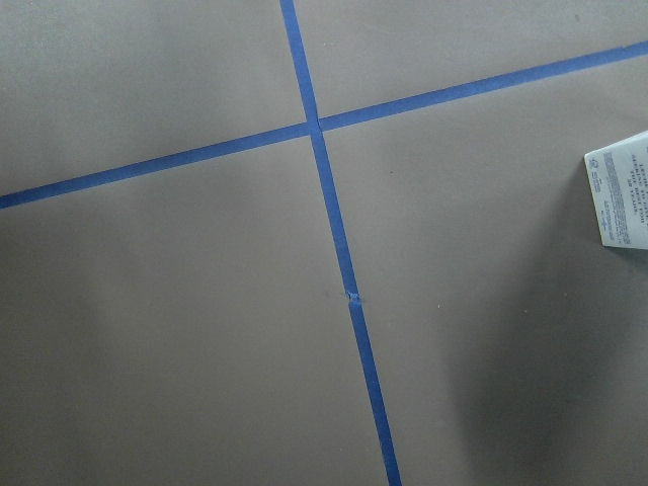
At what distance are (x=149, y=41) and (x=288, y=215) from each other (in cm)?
17.6

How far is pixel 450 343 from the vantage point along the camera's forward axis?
37.3 centimetres

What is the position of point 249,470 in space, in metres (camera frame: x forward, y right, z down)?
(0.386, -0.061, 0.184)

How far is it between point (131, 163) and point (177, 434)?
0.225m

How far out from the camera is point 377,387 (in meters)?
0.377

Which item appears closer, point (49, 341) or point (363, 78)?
point (363, 78)

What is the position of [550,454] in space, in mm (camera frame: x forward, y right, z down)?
(373, 179, 166)

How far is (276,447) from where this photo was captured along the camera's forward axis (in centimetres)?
38.4

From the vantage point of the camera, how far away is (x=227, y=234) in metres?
0.377

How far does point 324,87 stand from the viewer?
1.205 feet

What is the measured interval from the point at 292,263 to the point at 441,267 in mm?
118

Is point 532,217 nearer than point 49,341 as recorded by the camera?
Yes

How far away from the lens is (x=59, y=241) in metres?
0.385

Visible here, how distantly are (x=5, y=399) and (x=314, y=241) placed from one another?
293 millimetres

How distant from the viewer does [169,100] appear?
14.74 inches

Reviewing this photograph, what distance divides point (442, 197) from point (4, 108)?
1.185ft

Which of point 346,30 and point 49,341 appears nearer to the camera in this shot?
point 346,30

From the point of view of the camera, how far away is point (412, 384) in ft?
1.234

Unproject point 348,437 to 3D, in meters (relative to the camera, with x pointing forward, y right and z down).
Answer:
(0.381, 0.020, 0.155)

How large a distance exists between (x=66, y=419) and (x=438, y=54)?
42.3 centimetres

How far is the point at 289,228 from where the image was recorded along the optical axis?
375 mm
